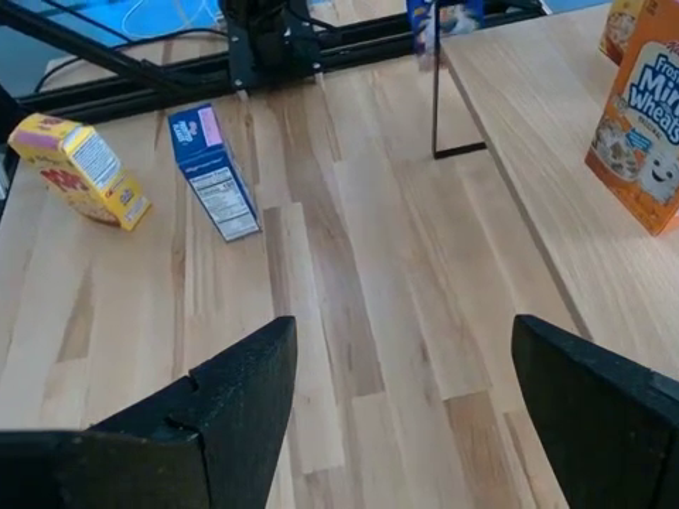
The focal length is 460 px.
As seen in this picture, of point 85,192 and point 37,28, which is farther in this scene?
point 37,28

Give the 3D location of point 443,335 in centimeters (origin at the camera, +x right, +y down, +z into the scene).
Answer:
(9.4, 7.3, 40.8)

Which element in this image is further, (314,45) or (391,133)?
(314,45)

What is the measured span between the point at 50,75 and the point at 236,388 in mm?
824

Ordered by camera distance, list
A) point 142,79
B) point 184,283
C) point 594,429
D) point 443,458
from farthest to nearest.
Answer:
point 142,79 → point 184,283 → point 443,458 → point 594,429

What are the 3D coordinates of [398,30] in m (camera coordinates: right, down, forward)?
(0.085, -0.321, 0.649)

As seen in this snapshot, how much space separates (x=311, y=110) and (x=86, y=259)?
32.1cm

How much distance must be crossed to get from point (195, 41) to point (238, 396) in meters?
0.775

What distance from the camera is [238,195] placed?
450 mm

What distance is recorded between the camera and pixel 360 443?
0.369m

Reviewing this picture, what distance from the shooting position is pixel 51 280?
0.507m

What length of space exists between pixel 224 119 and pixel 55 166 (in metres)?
0.220

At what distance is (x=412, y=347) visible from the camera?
16.00 inches

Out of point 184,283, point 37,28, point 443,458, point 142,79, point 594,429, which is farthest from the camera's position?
point 142,79

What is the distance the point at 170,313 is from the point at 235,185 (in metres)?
0.143

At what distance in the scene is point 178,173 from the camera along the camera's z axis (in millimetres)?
573

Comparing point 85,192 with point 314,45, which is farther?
point 314,45

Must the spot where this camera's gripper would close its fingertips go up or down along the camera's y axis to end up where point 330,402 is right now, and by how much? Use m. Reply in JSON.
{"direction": "down", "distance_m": 0.107}

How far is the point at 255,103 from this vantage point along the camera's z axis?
625 mm

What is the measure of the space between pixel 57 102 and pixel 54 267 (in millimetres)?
288

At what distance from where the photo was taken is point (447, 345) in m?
0.402

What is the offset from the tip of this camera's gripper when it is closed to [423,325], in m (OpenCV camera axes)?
(0.061, 0.047, 0.307)

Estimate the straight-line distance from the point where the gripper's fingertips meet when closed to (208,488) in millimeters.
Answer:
59

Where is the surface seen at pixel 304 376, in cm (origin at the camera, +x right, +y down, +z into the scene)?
(-3.0, 10.8, 40.7)

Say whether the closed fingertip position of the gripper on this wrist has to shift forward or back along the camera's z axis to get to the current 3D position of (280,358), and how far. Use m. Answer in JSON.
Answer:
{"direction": "back", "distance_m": 0.017}

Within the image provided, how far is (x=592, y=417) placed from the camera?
72 mm

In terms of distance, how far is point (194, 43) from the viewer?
2.381 ft
